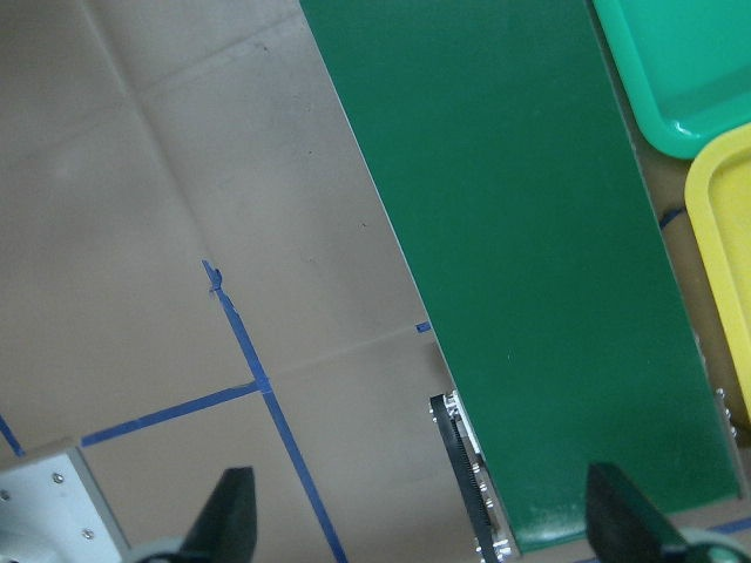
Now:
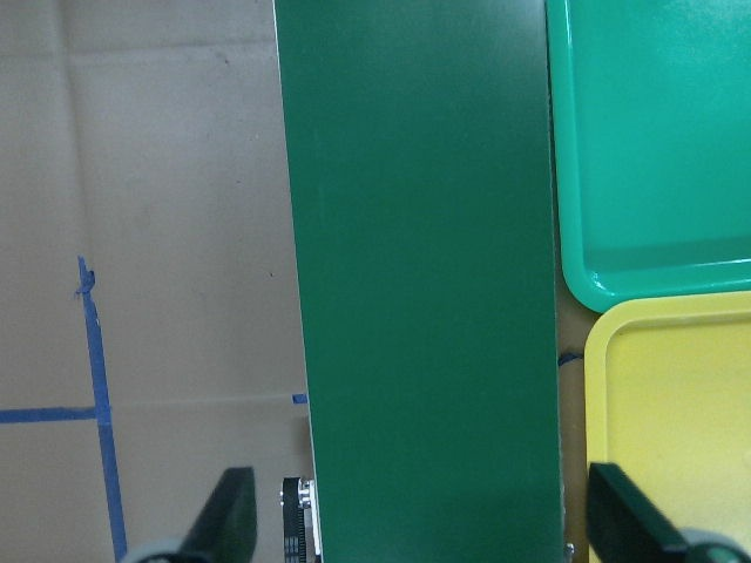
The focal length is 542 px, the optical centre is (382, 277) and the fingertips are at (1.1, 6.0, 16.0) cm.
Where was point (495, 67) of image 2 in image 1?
out of view
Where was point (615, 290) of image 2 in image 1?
[701, 130]
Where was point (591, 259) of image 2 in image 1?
[667, 108]
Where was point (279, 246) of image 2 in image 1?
[363, 197]
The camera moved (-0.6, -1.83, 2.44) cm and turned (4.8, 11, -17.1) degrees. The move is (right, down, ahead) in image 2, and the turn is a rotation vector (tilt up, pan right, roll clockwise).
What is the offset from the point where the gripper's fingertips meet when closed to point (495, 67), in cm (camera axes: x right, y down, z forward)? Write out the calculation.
In image 1: out of view, so can't triangulate
Estimated depth ≈ 29.9 cm
Right of the camera = (x − centre x) × depth / focal length = (495 − 382) × 29.9 / 542 = 6.2 cm
Down from the camera = (y − centre y) × depth / focal length = (67 − 277) × 29.9 / 542 = -11.6 cm
From the fingertips = (right, down, depth) − fingertips = (6.2, -11.6, 29.9) − (1.1, 6.0, 16.0) = (5.1, -17.6, 13.9) cm
Between the fingers? no
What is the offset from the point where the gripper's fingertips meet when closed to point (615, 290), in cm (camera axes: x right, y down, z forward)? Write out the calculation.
In image 1: (701, 130)
Lens distortion: small
With the camera's turn undone = (701, 130) rotated by (-4.8, -11, 17.1) degrees = (591, 263)
Shift in y = 263 − 290 = -27 px
Pixels from centre = 263 − 277 = -14 px
Depth = (focal length × move down − pixels from centre × move ahead) / shift = (542 × (-1.83) − (-14) × 2.44) / (-27) = (-991.86 − (-34.16)) / (-27) = -957.7 / (-27) = 35.5 cm
Right of the camera = (x − centre x) × depth / focal length = (615 − 382) × 35.5 / 542 = 15.3 cm
Down from the camera = (y − centre y) × depth / focal length = (290 − 277) × 35.5 / 542 = 0.9 cm
From the fingertips = (right, down, depth) − fingertips = (15.3, 0.9, 35.5) − (1.1, 6.0, 16.0) = (14.2, -5.1, 19.5) cm
Between the fingers? no
